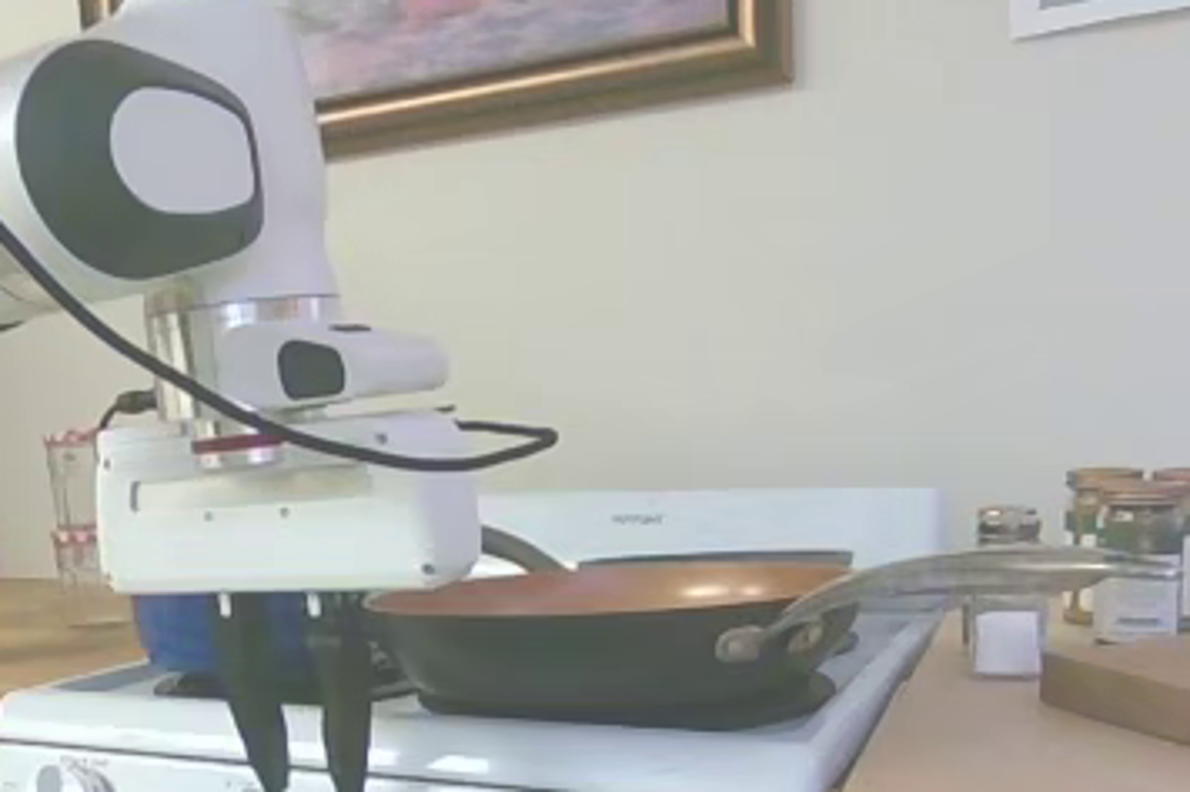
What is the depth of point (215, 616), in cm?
61.8
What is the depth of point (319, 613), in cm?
58.3
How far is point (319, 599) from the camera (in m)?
0.581
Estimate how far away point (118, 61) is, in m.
0.469
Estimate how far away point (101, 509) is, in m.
0.638
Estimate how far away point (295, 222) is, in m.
0.555
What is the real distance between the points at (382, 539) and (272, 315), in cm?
10.3
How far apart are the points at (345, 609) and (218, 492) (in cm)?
8.1
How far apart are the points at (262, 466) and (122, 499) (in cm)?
8.8
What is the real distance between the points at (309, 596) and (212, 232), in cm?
16.5
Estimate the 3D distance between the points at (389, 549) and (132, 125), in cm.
18.9
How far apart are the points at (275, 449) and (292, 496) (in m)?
0.021
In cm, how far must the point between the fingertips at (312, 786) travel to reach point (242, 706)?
5.0
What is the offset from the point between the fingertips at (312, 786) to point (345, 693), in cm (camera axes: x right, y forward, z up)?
1.7, -2.9, 4.6
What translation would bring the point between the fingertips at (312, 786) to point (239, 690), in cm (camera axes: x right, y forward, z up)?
-3.4, 0.0, 4.5
